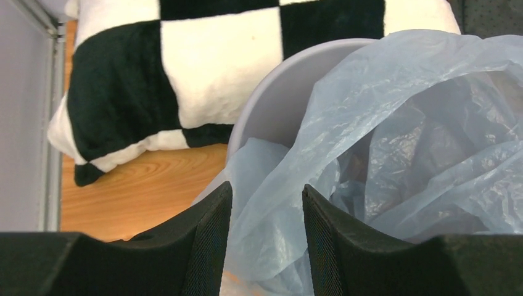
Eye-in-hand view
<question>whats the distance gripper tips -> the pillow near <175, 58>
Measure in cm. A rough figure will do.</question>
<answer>Around 24 cm.</answer>
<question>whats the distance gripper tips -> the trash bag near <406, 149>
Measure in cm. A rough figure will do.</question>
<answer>Around 18 cm.</answer>
